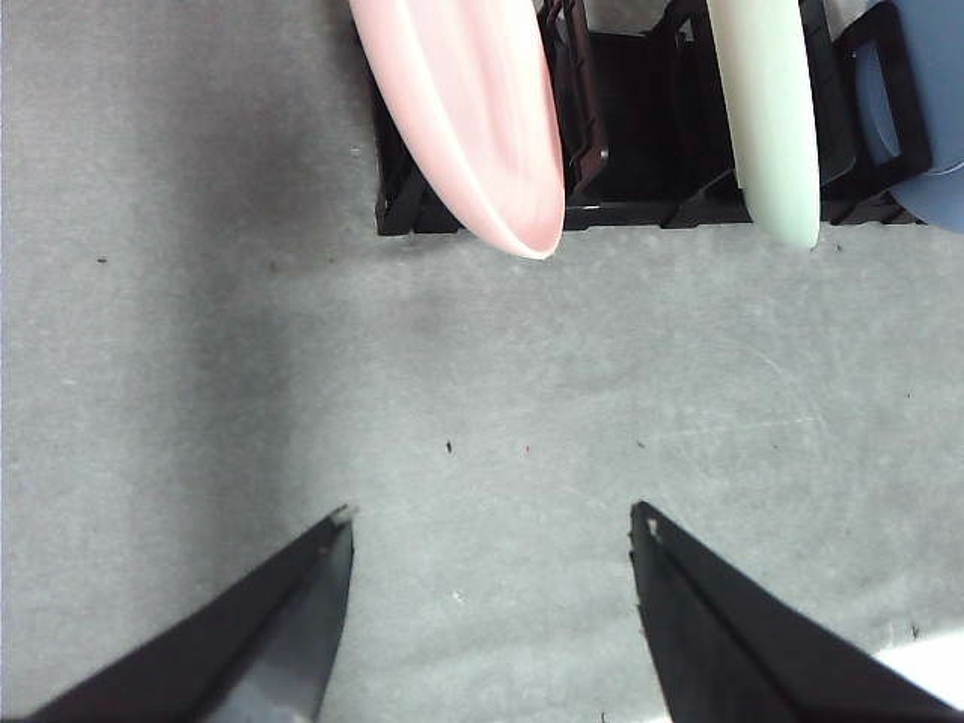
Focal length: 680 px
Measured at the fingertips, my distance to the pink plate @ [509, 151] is 27 cm.
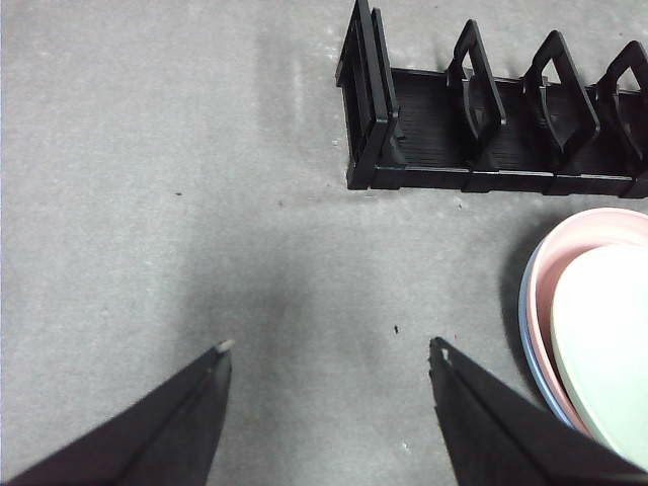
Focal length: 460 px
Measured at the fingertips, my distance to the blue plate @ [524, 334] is 23 cm.
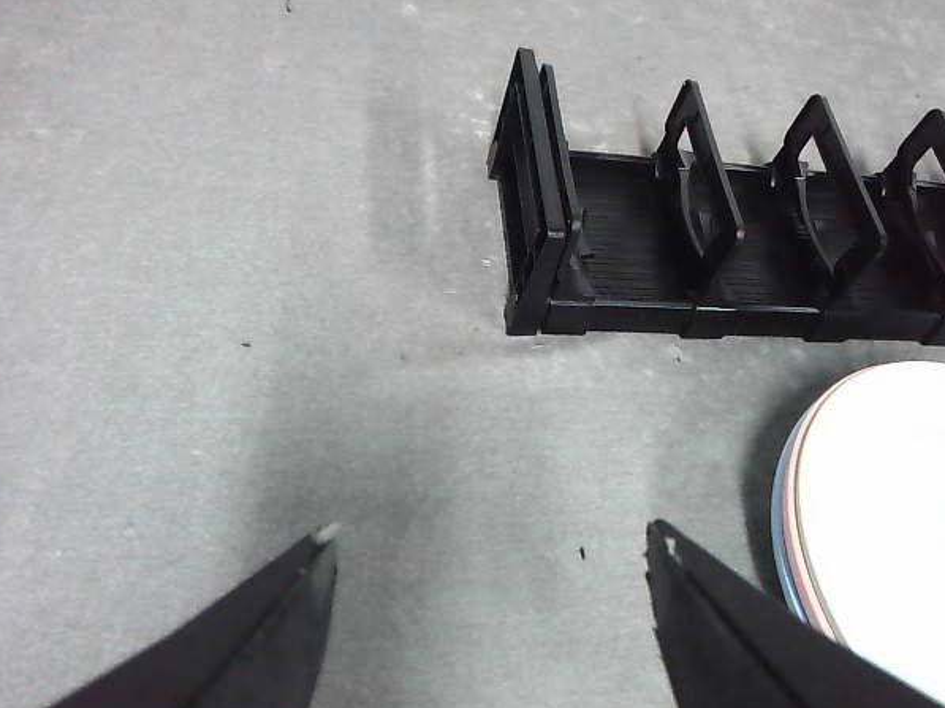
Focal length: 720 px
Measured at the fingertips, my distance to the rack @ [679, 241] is 32 cm.
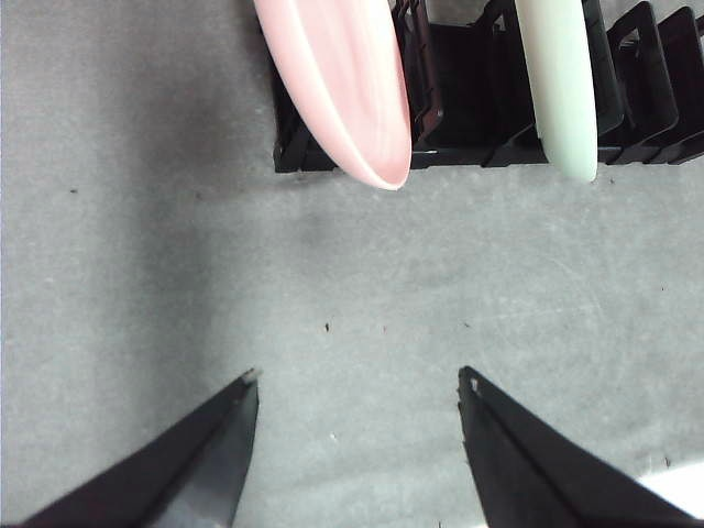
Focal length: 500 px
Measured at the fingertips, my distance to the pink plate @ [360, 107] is 26 cm.
